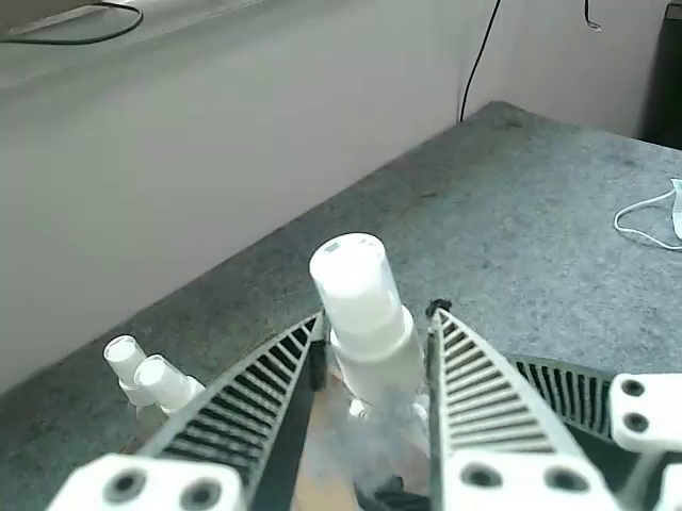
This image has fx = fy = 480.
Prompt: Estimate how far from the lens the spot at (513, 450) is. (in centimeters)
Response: 8cm

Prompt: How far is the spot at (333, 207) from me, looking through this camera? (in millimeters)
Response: 582mm

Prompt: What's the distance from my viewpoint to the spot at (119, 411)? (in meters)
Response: 0.40m

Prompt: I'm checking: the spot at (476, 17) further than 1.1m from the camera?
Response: no

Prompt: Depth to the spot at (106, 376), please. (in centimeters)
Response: 43cm

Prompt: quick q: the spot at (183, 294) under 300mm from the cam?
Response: no

